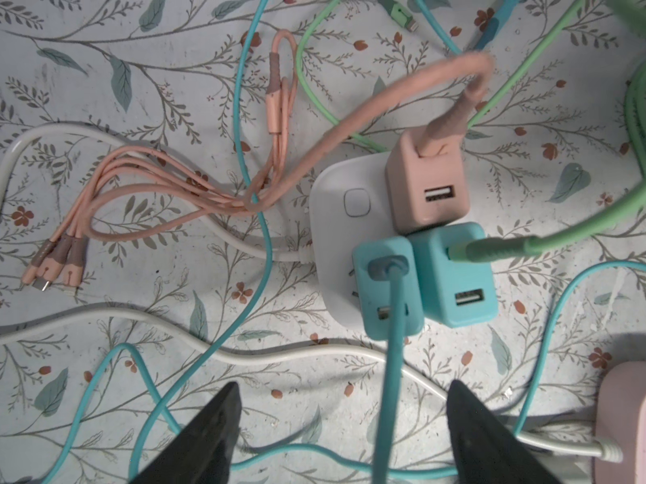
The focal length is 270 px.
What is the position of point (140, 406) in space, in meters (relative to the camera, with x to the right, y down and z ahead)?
(-0.125, 0.106, 0.198)

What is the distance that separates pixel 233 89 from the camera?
0.204 meters

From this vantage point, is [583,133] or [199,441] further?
[583,133]

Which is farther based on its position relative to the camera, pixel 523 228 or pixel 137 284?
pixel 137 284

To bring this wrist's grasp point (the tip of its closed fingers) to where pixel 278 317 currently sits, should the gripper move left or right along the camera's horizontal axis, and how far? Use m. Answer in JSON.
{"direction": "left", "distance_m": 0.036}

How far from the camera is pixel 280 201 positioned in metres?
0.196

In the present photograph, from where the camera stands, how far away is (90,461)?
0.653ft

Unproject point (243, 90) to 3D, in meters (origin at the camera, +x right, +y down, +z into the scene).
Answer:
(-0.057, -0.103, 0.203)

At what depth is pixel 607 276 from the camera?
0.572 ft

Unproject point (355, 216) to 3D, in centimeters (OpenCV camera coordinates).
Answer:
(2.0, -1.4, 16.0)

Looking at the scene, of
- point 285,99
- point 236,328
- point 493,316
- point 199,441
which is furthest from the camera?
point 236,328

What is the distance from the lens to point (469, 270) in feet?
0.361

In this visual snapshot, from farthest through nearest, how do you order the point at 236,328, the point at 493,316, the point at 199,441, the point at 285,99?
1. the point at 236,328
2. the point at 285,99
3. the point at 493,316
4. the point at 199,441

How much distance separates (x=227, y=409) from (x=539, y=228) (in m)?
0.211

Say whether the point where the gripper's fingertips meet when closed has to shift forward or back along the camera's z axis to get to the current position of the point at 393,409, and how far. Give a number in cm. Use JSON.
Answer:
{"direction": "back", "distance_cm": 4.1}

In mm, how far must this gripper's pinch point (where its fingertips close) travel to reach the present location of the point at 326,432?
116

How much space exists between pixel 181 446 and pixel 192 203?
161mm

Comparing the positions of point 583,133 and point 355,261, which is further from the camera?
point 583,133

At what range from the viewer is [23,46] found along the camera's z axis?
0.716ft

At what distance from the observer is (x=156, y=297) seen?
0.201 metres

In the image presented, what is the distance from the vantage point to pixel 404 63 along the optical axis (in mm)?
193

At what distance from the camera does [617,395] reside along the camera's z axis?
0.156 m

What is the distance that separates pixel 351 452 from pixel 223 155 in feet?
0.698

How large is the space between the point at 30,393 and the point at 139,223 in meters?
0.132

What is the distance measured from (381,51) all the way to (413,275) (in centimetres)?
16.5

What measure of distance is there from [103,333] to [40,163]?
124 millimetres

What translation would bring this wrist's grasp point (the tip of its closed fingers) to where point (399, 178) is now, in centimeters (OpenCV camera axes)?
(3.0, -7.9, 3.0)
